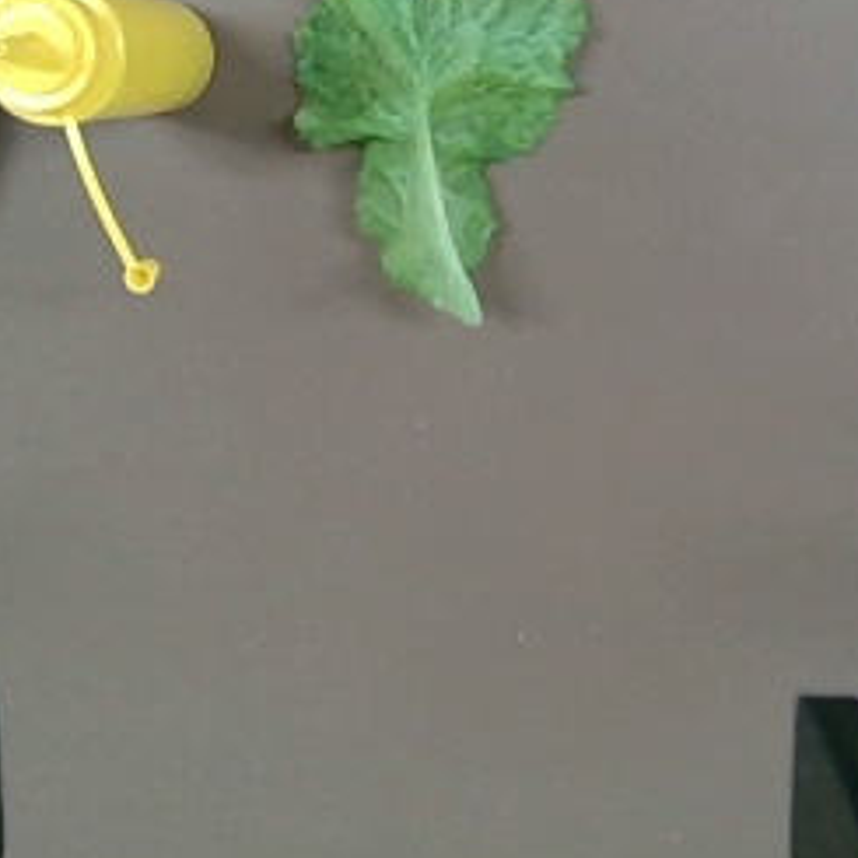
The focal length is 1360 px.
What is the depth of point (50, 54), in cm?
41.7
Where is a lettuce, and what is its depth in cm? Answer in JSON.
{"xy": [432, 75], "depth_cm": 54.5}
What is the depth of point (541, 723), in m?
0.604
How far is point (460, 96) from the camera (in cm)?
55.2
